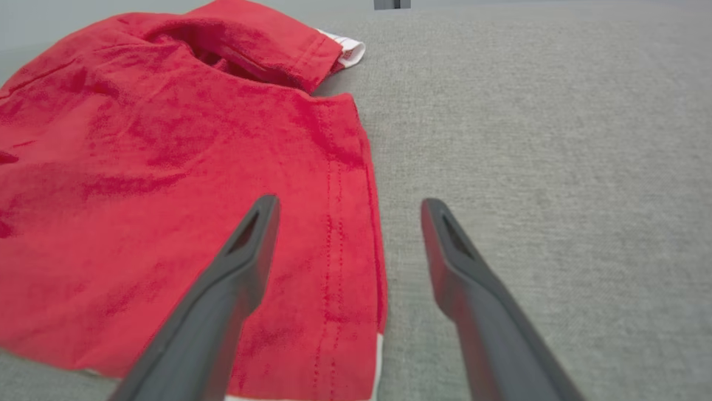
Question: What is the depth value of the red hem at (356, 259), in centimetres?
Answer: Roughly 13.6 centimetres.

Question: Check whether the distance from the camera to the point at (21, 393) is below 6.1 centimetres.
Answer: no

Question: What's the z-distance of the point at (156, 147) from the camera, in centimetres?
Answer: It's roughly 18.1 centimetres from the lens.

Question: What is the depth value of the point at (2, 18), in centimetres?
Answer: About 75.6 centimetres from the camera.

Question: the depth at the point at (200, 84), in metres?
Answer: Looks like 0.182 metres.

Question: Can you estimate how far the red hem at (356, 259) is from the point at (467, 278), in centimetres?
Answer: About 6.2 centimetres apart.

